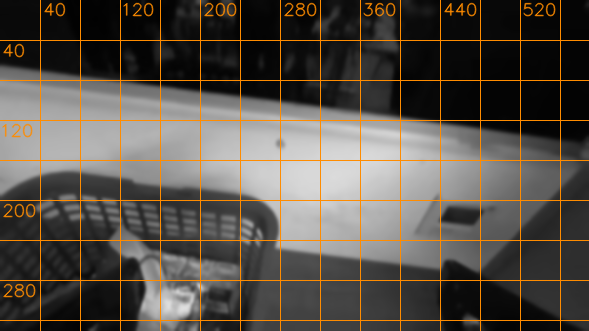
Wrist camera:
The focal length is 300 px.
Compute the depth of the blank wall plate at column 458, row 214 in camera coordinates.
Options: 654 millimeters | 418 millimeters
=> 654 millimeters
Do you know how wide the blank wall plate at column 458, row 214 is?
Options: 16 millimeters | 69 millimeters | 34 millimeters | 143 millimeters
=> 143 millimeters
